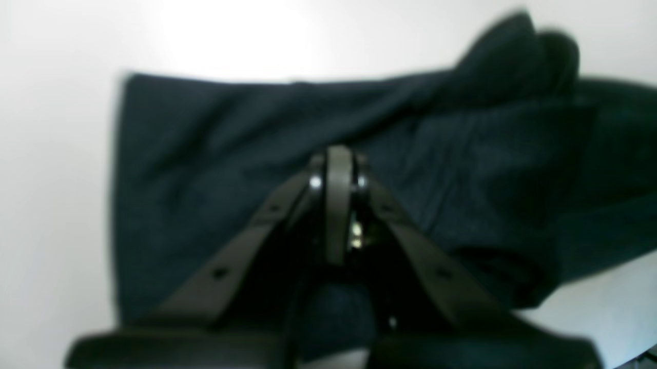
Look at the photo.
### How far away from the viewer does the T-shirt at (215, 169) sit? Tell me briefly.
Approximately 14.1 centimeters.

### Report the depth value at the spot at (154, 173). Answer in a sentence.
It's 13.6 centimeters away.

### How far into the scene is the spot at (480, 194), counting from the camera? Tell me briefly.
14.4 centimeters.

